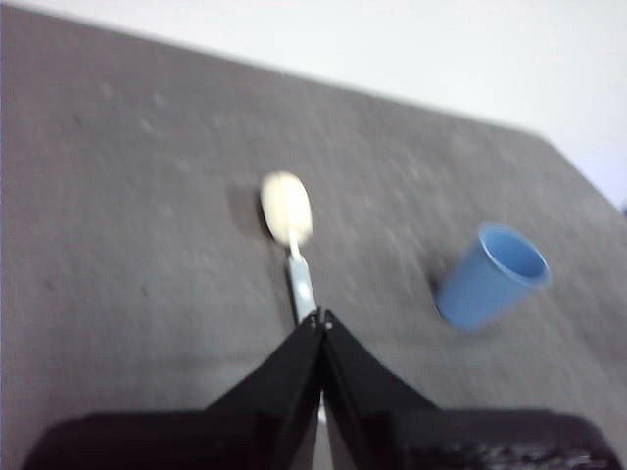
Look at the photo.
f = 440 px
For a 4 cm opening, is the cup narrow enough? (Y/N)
N

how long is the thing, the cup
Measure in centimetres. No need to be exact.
12 cm

